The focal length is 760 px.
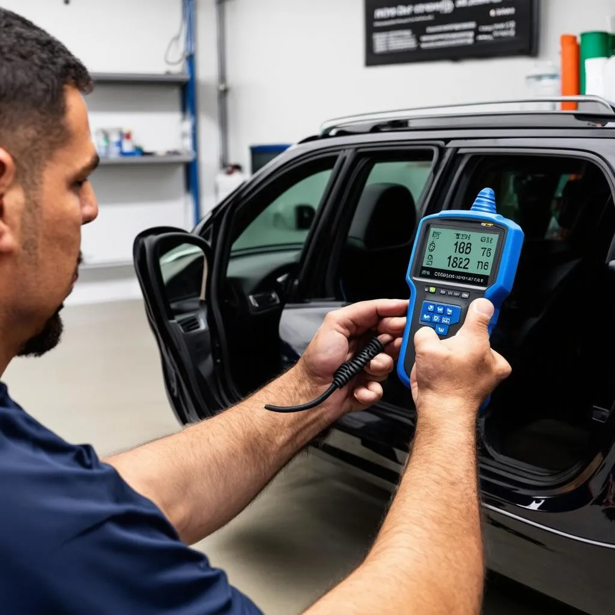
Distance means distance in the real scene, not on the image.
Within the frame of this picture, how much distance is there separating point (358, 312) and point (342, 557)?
110 cm

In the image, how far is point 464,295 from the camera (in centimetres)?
119

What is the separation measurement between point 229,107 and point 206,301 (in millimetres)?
4348

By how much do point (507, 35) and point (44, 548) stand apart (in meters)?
3.79

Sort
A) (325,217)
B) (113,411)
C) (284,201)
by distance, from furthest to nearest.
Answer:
(284,201) > (113,411) > (325,217)

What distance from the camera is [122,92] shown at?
6020 millimetres

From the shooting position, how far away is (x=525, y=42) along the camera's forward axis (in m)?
3.81

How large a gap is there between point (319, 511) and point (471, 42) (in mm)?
2774

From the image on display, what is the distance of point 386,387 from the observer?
191 centimetres

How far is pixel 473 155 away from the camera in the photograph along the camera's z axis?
178 centimetres

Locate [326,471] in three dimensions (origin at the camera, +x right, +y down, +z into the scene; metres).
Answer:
(0.07, 0.59, 2.73)

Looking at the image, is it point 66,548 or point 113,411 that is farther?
point 113,411

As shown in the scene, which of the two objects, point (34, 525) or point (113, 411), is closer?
point (34, 525)

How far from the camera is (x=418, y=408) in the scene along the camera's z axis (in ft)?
3.47

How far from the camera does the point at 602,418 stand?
1416 mm

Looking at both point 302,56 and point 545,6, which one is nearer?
point 545,6

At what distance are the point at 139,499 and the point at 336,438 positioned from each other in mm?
1227

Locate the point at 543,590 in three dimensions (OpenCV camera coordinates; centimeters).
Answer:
(47, 57, 154)

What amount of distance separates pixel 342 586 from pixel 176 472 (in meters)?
0.47

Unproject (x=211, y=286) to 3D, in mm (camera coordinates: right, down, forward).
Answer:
(-296, -64, 2361)

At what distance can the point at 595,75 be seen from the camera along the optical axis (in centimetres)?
269

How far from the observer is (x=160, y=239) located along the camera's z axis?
221 centimetres

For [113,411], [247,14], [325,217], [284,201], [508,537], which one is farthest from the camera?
[247,14]
